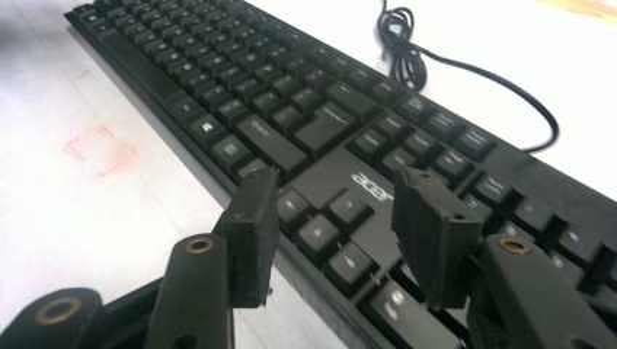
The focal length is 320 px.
> Pick the nearer of the spot at (29, 176) and the spot at (483, 246).
the spot at (483, 246)
> which of the spot at (472, 325) and the spot at (588, 44) does the camera see from farther away
the spot at (588, 44)
> If I'm looking through this camera, how far away is the spot at (251, 19)?
25.6 cm
> Measure the spot at (251, 19) to the spot at (192, 112), straight line.
11.4 cm
> Determine whether the spot at (192, 112) is positioned at a distance of less than 40 cm from the camera. (yes/no)
yes
> Estimate the camera's range to the spot at (508, 186).
14.9 cm
